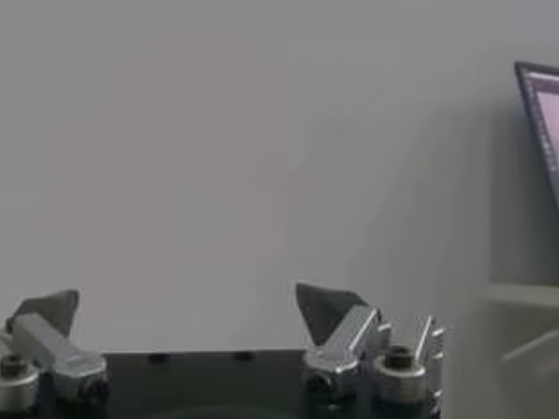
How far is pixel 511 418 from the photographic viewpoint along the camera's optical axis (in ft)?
2.277

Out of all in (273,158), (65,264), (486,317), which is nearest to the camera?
(65,264)

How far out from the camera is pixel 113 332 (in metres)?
0.557

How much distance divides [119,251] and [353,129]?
0.288 meters

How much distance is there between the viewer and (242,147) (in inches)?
24.34

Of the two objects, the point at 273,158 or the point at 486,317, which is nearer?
the point at 273,158

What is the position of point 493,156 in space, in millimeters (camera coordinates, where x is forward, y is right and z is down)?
(730, 241, -63)

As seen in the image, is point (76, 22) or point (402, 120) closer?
point (76, 22)

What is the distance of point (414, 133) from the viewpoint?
0.695 metres

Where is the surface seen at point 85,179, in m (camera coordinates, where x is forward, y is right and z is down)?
(0.557, -0.191, -0.029)

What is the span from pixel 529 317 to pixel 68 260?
448mm

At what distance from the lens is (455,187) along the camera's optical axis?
70.7 centimetres

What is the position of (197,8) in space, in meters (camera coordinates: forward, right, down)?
(0.613, -0.087, -0.215)

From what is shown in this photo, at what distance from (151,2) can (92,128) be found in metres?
0.149

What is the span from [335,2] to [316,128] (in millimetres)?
149

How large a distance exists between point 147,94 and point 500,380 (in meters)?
0.487

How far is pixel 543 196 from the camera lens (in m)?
0.749

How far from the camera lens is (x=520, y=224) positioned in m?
0.733

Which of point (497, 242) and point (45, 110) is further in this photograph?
point (497, 242)

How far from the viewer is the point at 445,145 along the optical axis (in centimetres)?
70.8

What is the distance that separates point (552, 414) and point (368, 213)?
261 millimetres

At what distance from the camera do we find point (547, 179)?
0.663 metres

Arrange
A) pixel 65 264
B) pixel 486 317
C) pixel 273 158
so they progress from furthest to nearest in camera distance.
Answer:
pixel 486 317
pixel 273 158
pixel 65 264
